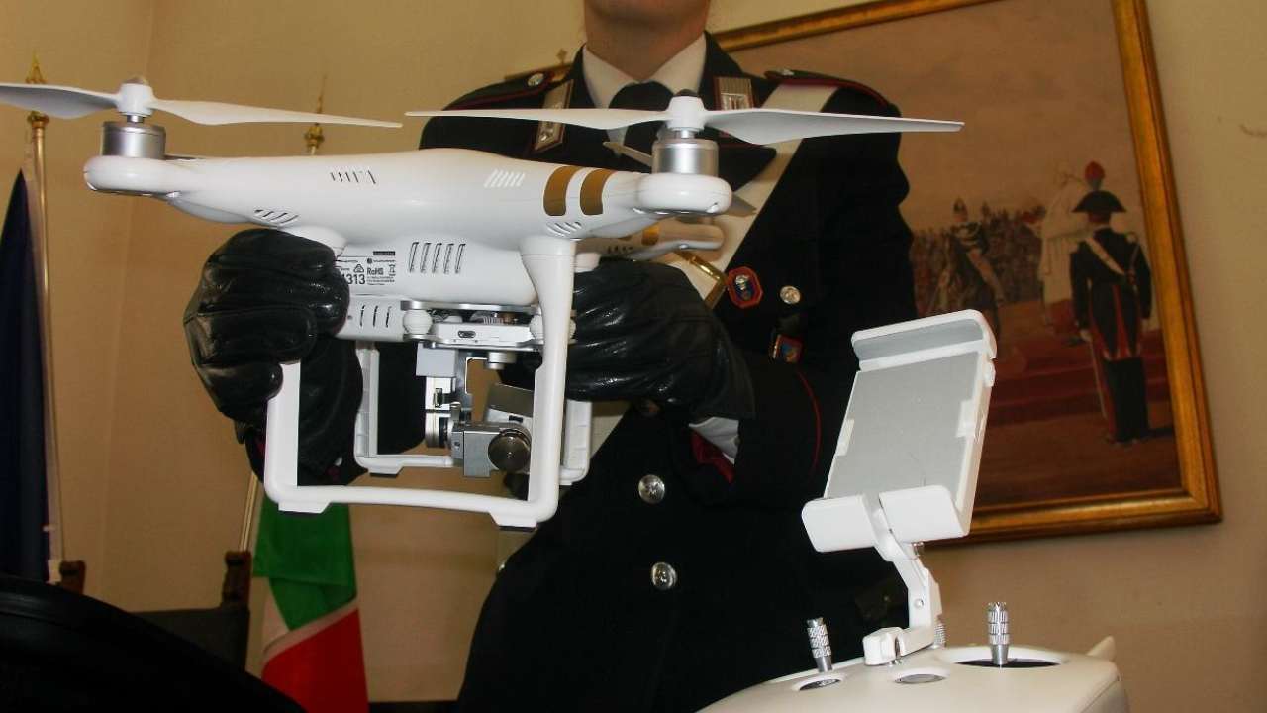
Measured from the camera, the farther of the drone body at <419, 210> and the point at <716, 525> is the point at <716, 525>.
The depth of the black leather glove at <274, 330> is 0.88 m.
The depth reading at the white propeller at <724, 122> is 0.82 m.
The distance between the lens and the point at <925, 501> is 0.77 m.
